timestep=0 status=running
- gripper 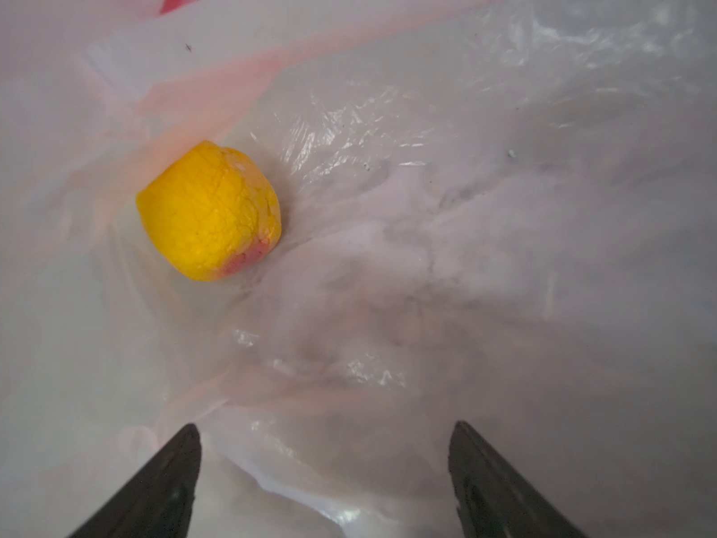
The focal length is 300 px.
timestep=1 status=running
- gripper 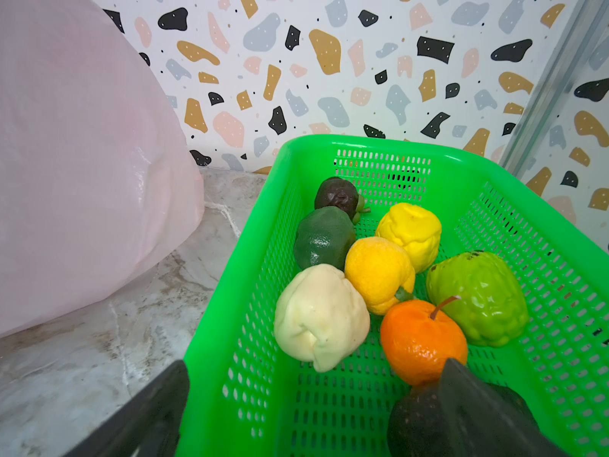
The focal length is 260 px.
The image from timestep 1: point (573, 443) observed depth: 162 millimetres
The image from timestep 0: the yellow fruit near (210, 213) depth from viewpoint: 122 millimetres
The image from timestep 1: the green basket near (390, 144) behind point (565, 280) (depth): 150 millimetres
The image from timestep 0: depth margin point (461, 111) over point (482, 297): 21 millimetres
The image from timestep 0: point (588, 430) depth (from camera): 108 millimetres
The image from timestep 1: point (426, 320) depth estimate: 187 millimetres
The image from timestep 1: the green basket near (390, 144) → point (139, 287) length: 333 millimetres
